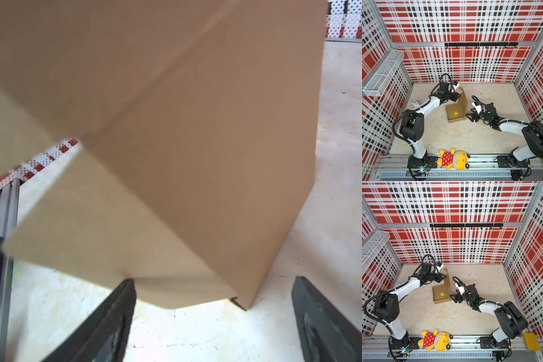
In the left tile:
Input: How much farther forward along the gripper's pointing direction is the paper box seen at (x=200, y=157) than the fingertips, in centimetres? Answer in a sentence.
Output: The approach depth from the fingertips to the paper box seen at (x=200, y=157) is about 0.6 centimetres.
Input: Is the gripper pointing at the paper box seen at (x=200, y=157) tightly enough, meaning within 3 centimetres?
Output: no
